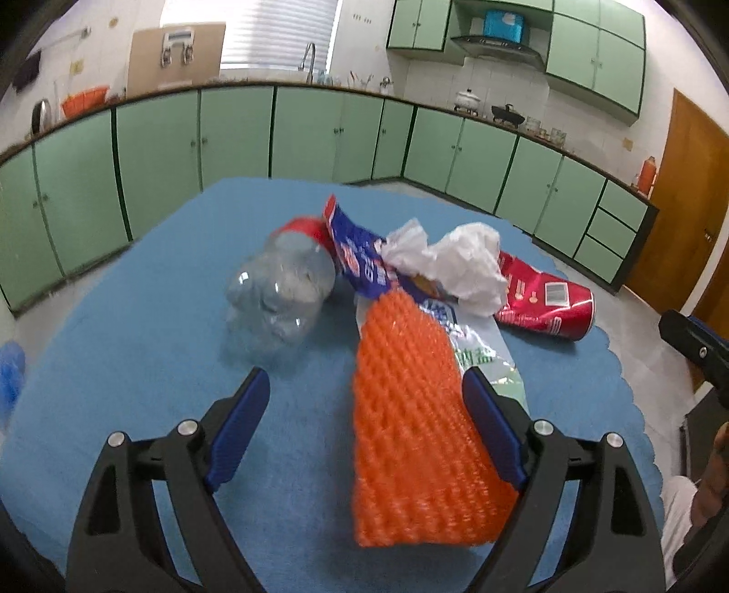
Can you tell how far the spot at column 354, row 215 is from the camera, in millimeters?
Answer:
361 millimeters
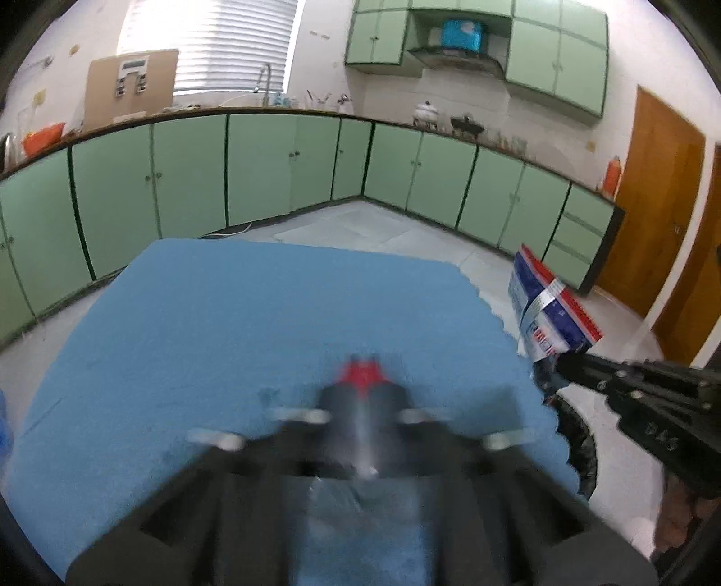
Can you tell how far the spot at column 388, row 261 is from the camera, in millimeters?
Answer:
428 millimeters
